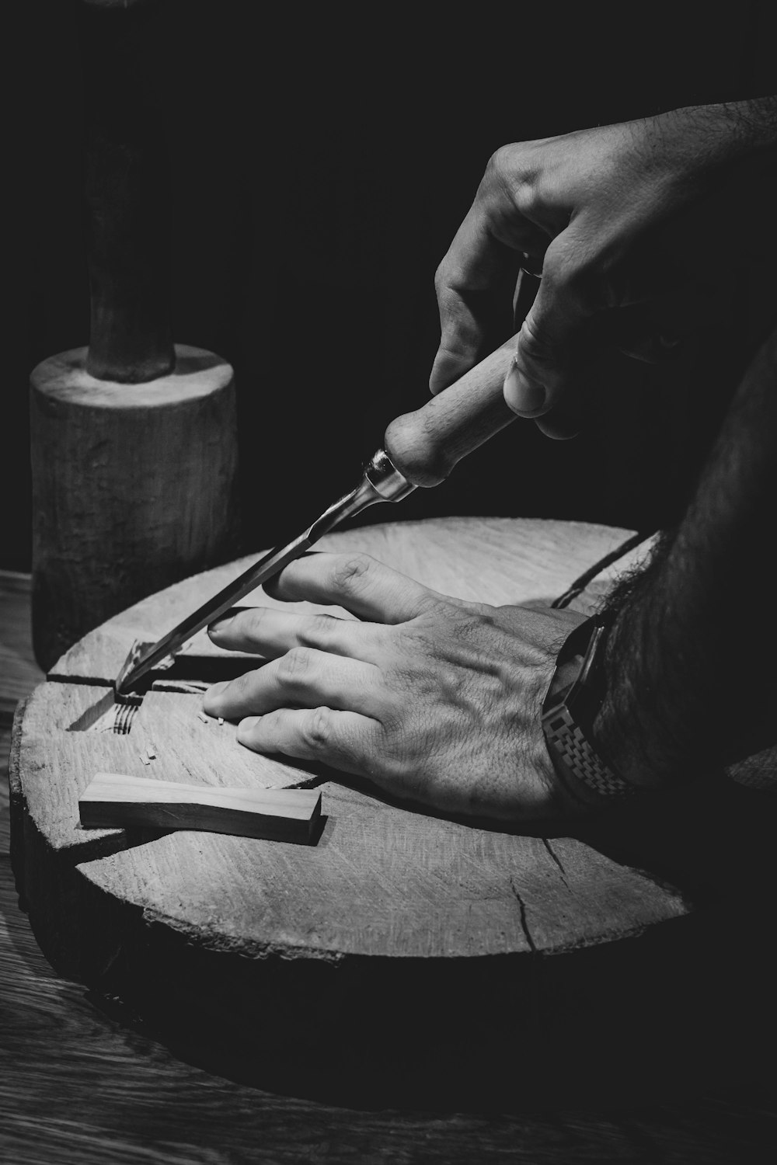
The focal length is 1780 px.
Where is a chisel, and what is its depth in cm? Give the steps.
Location: (381, 480)
Opposite edges: (116, 686), (513, 351)
Size in the image = √((513 − 116)² + (686 − 351)²) = 519 px
Actual size ≈ 27.2 cm
Distance = focal length × actual size / size in the image = 1780 × 27.2 / 519 = 93.3 cm
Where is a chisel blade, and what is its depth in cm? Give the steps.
Location: (270, 566)
Opposite edges: (114, 685), (396, 471)
Size in the image = √((396 − 114)² + (685 − 471)²) = 354 px
Actual size ≈ 19.8 cm
Distance = focal length × actual size / size in the image = 1780 × 19.8 / 354 = 99.6 cm
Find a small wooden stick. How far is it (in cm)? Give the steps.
Location: (200, 808)
Opposite edges: (81, 798), (318, 817)
Size in the image = √((318 − 81)² + (817 − 798)²) = 238 px
Actual size ≈ 11.7 cm
Distance = focal length × actual size / size in the image = 1780 × 11.7 / 238 = 87.5 cm
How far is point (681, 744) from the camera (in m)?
0.83
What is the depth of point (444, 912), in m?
0.82
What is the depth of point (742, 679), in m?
0.81
